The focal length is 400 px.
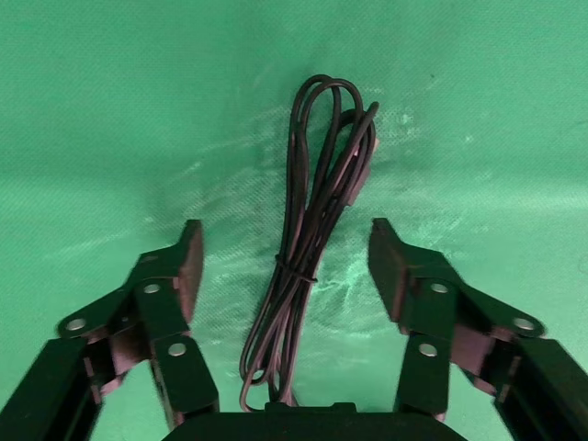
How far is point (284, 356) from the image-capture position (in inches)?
7.21

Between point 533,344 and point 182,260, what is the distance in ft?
0.319

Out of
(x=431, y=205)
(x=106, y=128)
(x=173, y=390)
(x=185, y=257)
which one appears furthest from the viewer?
(x=431, y=205)

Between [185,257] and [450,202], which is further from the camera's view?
[450,202]

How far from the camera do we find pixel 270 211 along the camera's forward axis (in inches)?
6.80

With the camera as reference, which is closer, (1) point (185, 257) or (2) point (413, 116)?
(1) point (185, 257)

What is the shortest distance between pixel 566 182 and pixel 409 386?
15.4 centimetres

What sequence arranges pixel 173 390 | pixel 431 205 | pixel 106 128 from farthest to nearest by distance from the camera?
pixel 431 205
pixel 106 128
pixel 173 390

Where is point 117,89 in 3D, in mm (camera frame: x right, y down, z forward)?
(-69, -51, 151)

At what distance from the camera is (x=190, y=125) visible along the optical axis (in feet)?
0.521

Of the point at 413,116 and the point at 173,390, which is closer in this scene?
the point at 173,390

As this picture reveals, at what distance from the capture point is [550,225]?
0.196 m

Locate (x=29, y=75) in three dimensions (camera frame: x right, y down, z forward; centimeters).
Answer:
(-10.0, -5.5, 14.5)

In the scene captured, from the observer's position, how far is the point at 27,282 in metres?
0.165

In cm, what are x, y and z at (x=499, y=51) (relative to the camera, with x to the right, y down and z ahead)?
(8.4, -6.9, 17.0)

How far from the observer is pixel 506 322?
106 mm

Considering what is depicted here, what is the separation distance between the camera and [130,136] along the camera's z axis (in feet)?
0.512

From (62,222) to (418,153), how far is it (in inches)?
6.05

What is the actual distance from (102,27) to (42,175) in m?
0.063

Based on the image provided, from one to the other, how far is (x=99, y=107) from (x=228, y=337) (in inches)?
4.50

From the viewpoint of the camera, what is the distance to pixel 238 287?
0.590ft

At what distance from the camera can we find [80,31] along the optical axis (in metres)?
0.144

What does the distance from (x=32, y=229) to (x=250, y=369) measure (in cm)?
11.2
